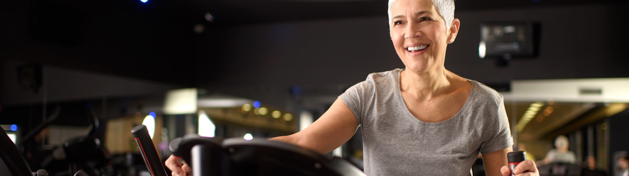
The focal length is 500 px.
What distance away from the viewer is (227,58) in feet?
21.6

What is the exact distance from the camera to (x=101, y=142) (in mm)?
5250

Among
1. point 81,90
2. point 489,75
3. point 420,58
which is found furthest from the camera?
point 489,75

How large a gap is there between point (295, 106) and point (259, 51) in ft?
2.87

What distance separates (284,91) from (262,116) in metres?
0.51

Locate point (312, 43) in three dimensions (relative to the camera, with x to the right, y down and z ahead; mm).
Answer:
(-22, -532, 6027)

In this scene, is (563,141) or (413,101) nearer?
(413,101)

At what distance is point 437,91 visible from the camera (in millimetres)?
1439

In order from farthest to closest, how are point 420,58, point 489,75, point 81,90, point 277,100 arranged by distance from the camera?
point 277,100 > point 489,75 > point 81,90 > point 420,58

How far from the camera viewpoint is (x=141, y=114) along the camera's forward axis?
6.06 metres

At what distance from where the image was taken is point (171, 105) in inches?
256

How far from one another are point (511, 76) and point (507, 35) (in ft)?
1.70

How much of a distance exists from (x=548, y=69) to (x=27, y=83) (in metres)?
5.12

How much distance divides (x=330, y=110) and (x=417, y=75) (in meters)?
0.26

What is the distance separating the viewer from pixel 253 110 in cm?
671

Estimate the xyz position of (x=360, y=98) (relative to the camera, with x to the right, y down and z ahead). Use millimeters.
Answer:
(129, 29, 1415)

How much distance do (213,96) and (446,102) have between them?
5629 millimetres

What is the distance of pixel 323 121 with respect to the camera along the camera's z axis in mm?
1352

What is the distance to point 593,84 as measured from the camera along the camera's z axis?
5.57 m

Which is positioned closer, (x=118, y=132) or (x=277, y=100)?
(x=118, y=132)

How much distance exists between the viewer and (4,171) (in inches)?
44.8

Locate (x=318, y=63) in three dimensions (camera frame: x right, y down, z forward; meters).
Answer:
(0.05, -0.30, 6.01)

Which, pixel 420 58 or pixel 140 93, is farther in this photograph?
pixel 140 93
